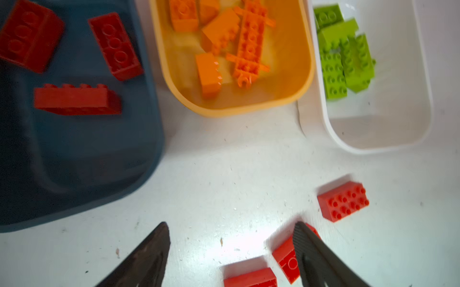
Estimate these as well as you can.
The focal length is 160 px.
(1) Is the lime green brick at <333, 36> out of reach for the gripper fingertips if they can only go 40 cm in a straight line?
A: No B: Yes
Solution: A
(2) Does the red lego at <106, 25> show up to the right of the hand in the frame?
A: No B: Yes
Solution: A
(3) fingertips short of the red lego at <106, 25> after moving the gripper 30 cm forward?
A: No B: Yes
Solution: A
